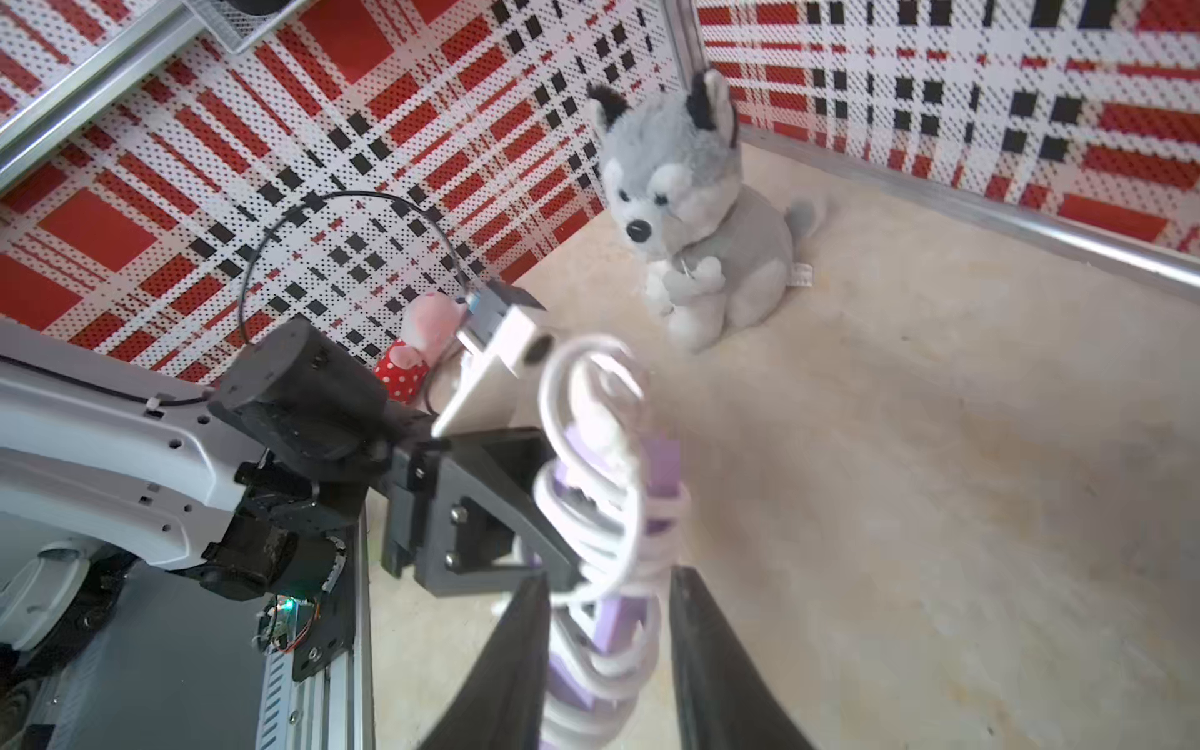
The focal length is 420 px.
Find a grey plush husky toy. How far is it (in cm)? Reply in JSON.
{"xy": [710, 235], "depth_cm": 36.2}
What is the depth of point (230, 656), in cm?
49.7
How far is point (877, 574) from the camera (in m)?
0.286
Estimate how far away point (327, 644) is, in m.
0.436
